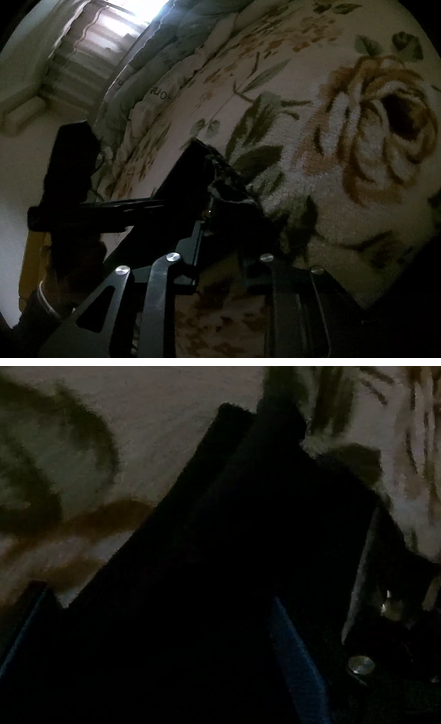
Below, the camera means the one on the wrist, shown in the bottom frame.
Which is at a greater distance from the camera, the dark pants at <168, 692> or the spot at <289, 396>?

the spot at <289, 396>

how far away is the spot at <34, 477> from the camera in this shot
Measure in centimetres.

approximately 11.1 centimetres

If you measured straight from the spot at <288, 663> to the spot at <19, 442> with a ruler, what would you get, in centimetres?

approximately 10.7 centimetres

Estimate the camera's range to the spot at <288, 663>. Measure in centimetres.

approximately 10.1 centimetres

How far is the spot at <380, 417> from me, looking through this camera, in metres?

approximately 0.176 metres

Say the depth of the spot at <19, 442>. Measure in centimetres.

approximately 10.9 centimetres

